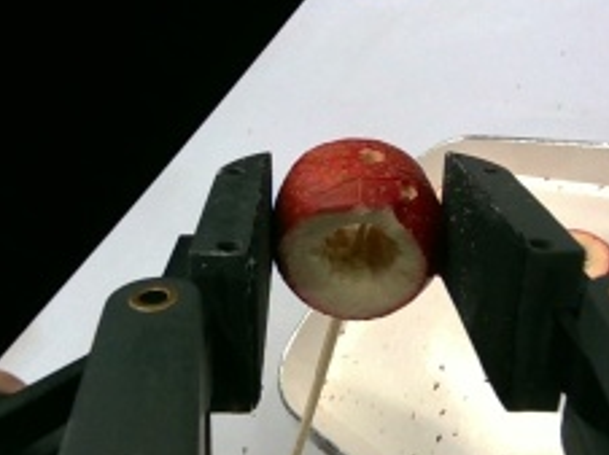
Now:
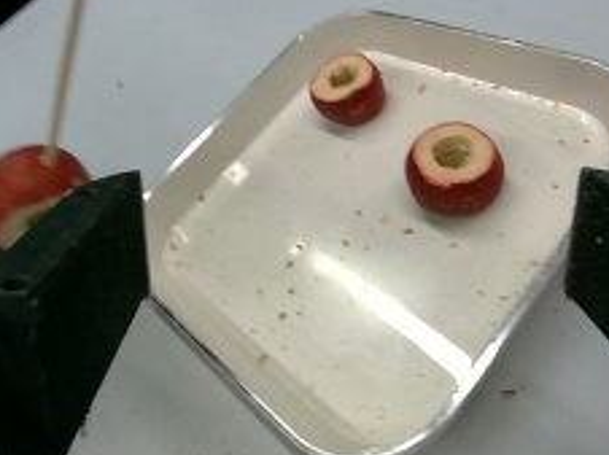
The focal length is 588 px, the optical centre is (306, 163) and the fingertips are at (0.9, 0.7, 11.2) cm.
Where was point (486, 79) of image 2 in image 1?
[590, 181]
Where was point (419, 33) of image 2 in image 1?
[514, 150]
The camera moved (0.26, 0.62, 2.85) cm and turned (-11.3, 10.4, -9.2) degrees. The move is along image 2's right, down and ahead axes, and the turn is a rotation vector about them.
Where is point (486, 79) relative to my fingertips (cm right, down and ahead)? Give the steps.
In image 1: (590, 181)
Lens distortion: small, but there's too little parallax to triangulate reliably
Estimated depth ≈ 22.6 cm
Right of the camera = (x - centre x) · depth / focal length = (486 - 306) · 22.6 / 588 = 6.9 cm
Down from the camera = (y - centre y) · depth / focal length = (79 - 163) · 22.6 / 588 = -3.2 cm
From the fingertips = (right, down, depth) - fingertips = (6.9, -3.2, 22.6) - (0.9, 0.7, 11.2) = (6.0, -3.9, 11.4) cm
Would closing now pinch that exact spot? no
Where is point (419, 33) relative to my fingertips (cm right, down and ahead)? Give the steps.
In image 1: (514, 150)
Lens distortion: small
Corrected for the turn = (514, 150) rotated by (11.3, -10.4, 9.2) degrees = (411, 60)
Shift in y = 60 - 33 = 27 px
Pixels from centre = 60 - 163 = -103 px
Depth = (focal length · move down - pixels from centre · move ahead) / shift = (588 · 0.62 - (-103) · 2.85) / 27 = (364.56 - (-293.55)) / 27 = 658.11 / 27 = 24.4 cm
Right of the camera = (x - centre x) · depth / focal length = (419 - 306) · 24.4 / 588 = 4.7 cm
Down from the camera = (y - centre y) · depth / focal length = (33 - 163) · 24.4 / 588 = -5.4 cm
From the fingertips = (right, down, depth) - fingertips = (4.7, -5.4, 24.4) - (0.9, 0.7, 11.2) = (3.8, -6.1, 13.2) cm
Would closing now pinch that exact spot? no
